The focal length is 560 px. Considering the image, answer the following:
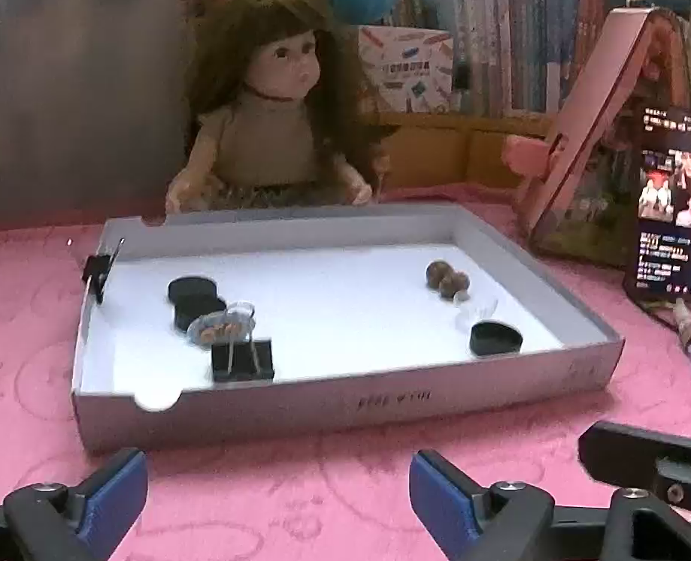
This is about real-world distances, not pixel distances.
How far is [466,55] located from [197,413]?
539 mm

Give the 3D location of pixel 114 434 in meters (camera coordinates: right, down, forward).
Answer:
(-0.102, 0.068, 0.228)

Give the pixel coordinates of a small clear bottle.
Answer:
[477, 312]

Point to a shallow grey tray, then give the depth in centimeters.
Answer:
[346, 405], 25.9 centimeters

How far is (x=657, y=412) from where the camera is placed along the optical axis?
30.2 centimetres

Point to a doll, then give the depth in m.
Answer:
[278, 120], 0.480 m

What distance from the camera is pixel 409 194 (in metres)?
0.622

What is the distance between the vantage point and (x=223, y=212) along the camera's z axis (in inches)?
17.16

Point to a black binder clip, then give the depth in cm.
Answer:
(242, 360), 29.4 cm

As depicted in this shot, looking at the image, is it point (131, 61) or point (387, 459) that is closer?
point (387, 459)

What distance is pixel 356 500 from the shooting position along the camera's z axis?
0.228m

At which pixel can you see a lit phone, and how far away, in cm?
(673, 203), 42.8 cm

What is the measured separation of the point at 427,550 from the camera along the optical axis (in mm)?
206

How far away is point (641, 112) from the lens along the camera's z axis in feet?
1.386

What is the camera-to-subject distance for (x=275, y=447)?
0.823 feet

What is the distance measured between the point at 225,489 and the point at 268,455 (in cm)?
2.8

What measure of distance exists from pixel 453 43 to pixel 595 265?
11.63 inches

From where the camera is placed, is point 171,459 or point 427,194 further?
point 427,194

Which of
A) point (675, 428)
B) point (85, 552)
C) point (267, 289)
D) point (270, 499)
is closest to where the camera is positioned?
point (85, 552)

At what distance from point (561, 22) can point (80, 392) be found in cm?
72.8

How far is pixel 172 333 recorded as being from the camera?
327 mm

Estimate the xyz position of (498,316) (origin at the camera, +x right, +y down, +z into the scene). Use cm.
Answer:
(10.9, 2.4, 38.8)
